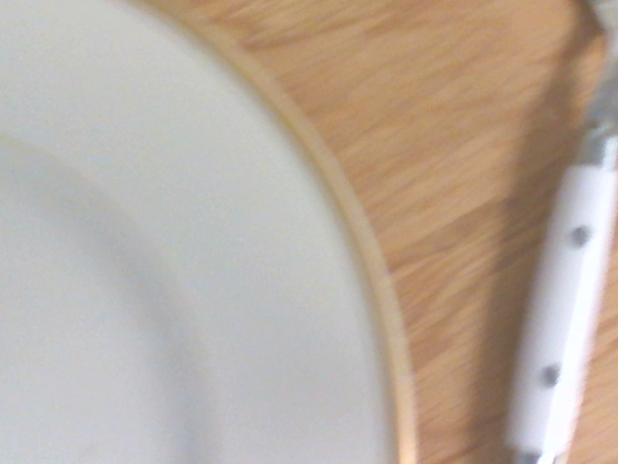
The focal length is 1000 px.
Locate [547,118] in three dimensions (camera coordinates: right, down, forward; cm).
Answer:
(5.9, -2.8, 24.7)

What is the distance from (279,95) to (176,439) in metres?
0.086

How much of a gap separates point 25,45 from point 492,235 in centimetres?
11.9

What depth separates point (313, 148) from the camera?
22.6 cm

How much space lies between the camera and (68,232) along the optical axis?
23.9 centimetres

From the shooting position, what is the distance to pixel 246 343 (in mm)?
232

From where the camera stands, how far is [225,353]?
0.233 metres

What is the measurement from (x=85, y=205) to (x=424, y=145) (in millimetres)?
83

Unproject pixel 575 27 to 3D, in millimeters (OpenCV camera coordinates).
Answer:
(67, -51, 249)

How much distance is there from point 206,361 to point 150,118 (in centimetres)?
5.7

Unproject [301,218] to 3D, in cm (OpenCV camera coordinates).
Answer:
(-0.2, -0.3, 22.8)

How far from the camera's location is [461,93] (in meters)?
0.248

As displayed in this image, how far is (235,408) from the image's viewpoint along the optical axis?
232 mm

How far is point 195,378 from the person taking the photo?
0.772ft

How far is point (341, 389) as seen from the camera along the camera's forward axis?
0.228 meters

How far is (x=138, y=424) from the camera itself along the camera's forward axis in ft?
0.778

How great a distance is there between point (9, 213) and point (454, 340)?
11.0cm
